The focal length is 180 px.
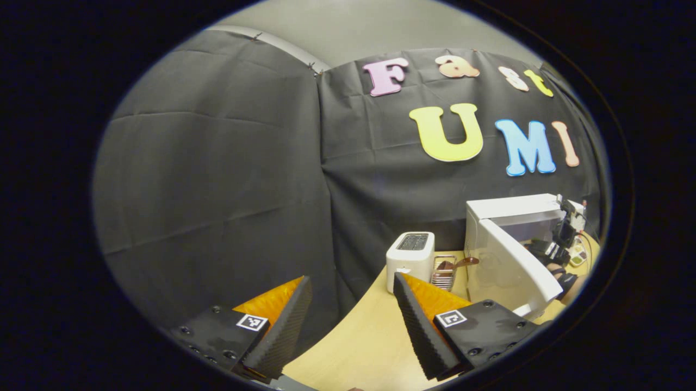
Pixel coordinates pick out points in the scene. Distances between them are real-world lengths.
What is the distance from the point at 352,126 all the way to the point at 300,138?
29.2 cm

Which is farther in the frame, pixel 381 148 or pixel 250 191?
pixel 381 148

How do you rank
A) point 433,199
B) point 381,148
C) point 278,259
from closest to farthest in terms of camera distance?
point 278,259 → point 433,199 → point 381,148

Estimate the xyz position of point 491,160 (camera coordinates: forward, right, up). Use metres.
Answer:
(0.585, 0.665, 0.199)

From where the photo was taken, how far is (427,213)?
734 millimetres

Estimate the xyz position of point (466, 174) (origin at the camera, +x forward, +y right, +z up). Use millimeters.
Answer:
(647, 530, 121)

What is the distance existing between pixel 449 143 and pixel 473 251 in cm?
54.6

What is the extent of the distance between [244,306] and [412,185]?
783 mm

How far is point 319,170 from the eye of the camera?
0.90 metres

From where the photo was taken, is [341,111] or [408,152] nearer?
[408,152]

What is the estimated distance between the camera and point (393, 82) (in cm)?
80.2

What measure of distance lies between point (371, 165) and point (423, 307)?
2.619 ft

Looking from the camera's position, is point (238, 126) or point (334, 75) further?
point (334, 75)

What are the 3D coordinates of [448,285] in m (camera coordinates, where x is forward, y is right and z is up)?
(0.419, 0.317, -0.314)

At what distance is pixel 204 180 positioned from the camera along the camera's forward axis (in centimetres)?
43.5

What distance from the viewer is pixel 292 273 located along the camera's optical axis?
656mm

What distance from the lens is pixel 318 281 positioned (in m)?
0.76

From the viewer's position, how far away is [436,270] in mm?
435

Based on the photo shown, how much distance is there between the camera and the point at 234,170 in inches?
21.03

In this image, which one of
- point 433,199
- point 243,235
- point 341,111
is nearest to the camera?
point 243,235

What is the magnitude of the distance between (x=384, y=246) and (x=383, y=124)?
0.72 m

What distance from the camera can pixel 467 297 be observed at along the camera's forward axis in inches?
13.93

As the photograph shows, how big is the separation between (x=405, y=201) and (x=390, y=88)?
0.75 meters
